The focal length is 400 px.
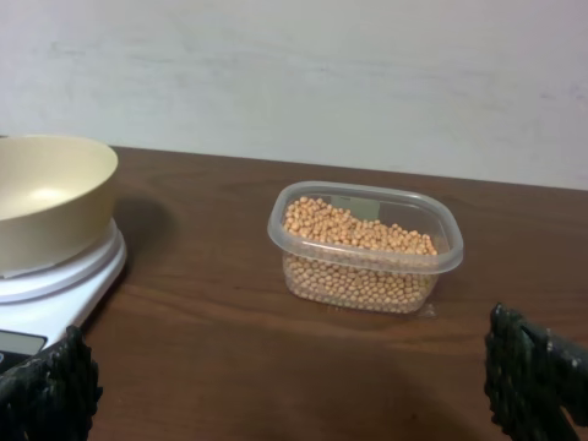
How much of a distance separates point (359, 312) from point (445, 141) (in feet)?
1.120

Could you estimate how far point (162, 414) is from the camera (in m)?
0.255

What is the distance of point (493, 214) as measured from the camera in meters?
0.515

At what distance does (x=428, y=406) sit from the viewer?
0.275 metres

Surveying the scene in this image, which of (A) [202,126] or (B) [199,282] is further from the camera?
(A) [202,126]

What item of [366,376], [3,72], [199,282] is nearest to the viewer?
[366,376]

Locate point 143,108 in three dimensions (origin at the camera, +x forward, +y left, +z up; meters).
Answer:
(0.596, 0.229, 0.171)

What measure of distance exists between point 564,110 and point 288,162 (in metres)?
0.383

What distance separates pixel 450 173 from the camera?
60.2 centimetres

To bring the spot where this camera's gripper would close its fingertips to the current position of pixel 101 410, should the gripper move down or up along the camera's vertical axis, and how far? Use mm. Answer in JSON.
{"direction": "down", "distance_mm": 90}

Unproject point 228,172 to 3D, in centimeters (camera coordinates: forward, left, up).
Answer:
(57.5, 9.6, 7.0)

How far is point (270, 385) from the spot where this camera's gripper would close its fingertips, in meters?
0.203

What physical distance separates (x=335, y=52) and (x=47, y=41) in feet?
1.365

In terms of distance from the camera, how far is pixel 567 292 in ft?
1.284

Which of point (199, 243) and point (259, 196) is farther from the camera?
point (259, 196)

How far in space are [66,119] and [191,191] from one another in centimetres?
27.9

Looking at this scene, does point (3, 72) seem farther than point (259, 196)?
Yes

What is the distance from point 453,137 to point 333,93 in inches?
7.21

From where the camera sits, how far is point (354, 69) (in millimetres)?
540

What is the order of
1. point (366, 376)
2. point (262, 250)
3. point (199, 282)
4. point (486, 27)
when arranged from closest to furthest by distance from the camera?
point (366, 376) → point (199, 282) → point (262, 250) → point (486, 27)

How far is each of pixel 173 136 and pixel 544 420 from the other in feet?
2.013

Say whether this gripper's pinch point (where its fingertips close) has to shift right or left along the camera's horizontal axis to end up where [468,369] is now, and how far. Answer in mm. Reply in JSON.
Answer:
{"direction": "right", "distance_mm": 136}

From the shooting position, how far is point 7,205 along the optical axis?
0.369m

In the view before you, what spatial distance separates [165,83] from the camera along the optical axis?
57.4 cm

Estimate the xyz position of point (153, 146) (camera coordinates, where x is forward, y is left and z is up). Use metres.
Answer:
(0.627, 0.225, 0.119)

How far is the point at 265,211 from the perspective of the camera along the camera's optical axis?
1.591 ft

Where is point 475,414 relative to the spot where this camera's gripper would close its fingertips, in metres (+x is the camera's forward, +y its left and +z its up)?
(0.177, -0.127, -0.097)
